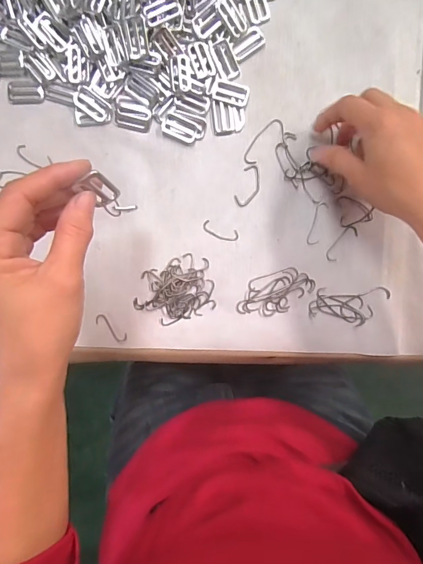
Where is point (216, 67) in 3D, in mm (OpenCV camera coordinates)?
(4, -197, 349)

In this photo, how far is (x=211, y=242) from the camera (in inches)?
14.38

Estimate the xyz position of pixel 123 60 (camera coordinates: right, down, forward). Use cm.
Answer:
(-8.0, -20.1, 34.6)

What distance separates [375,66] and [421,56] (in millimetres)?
44

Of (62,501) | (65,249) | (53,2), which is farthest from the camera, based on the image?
(53,2)

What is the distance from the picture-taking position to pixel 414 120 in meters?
0.280

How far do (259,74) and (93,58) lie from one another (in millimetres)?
153

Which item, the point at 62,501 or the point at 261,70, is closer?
the point at 62,501

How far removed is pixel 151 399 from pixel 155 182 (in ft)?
0.815

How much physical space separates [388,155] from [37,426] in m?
0.290

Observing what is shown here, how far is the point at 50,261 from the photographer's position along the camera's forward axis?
205mm

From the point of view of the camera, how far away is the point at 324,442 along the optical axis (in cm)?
35.2

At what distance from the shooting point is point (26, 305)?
198mm

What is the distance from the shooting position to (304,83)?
356 mm

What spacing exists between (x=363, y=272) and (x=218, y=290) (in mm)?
140

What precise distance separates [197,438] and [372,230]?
0.263m

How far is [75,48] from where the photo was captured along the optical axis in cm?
34.7

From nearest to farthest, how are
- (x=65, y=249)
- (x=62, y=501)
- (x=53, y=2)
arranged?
(x=65, y=249), (x=62, y=501), (x=53, y=2)

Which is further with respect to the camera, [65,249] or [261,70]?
[261,70]

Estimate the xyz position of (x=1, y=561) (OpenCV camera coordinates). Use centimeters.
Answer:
(-12.9, 17.1, 23.3)

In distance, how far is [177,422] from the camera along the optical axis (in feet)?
1.329

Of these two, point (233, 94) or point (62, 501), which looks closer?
point (62, 501)

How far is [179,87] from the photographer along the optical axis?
1.141 feet
